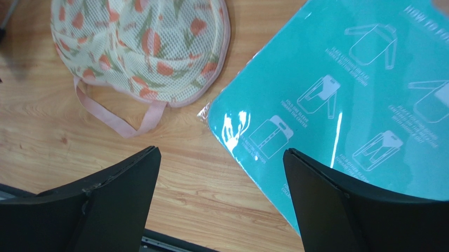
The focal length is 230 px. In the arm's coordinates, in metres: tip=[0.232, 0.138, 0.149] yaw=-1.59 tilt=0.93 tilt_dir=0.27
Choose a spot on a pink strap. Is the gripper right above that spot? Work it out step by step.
Pink strap: pixel (114, 121)
Where the gripper would land: (261, 139)
Error right in the image ≈ -0.234 m
Error up in the image ≈ 0.023 m
Image right, in the arm's axes = (cos(yaw), sin(yaw)) = (cos(-1.59), sin(-1.59)) = (-0.019, -1.000)
Image up, in the arm's axes = (-sin(yaw), cos(yaw)) = (1.000, -0.019)
Move = error right × image right + error up × image up = -0.234 × (-0.019, -1.000) + 0.023 × (1.000, -0.019) = (0.027, 0.234) m
Target = tip + move = (0.232, 0.138) + (0.027, 0.234) = (0.259, 0.372) m
Length of the move = √(0.027² + 0.234²) = 0.236 m
Lined up (within 0.02 m)? 0.236 ≥ 0.02, so no
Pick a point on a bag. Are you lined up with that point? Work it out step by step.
Bag: pixel (141, 46)
Where the gripper would land: (261, 139)
Error right in the image ≈ -0.136 m
Error up in the image ≈ 0.113 m
Image right, in the arm's axes = (cos(yaw), sin(yaw)) = (cos(-1.59), sin(-1.59)) = (-0.019, -1.000)
Image up, in the arm's axes = (-sin(yaw), cos(yaw)) = (1.000, -0.019)
Move = error right × image right + error up × image up = -0.136 × (-0.019, -1.000) + 0.113 × (1.000, -0.019) = (0.116, 0.134) m
Target = tip + move = (0.232, 0.138) + (0.116, 0.134) = (0.348, 0.272) m
Length of the move = √(0.116² + 0.134²) = 0.177 m
Lined up (within 0.02 m)? 0.177 ≥ 0.02, so no
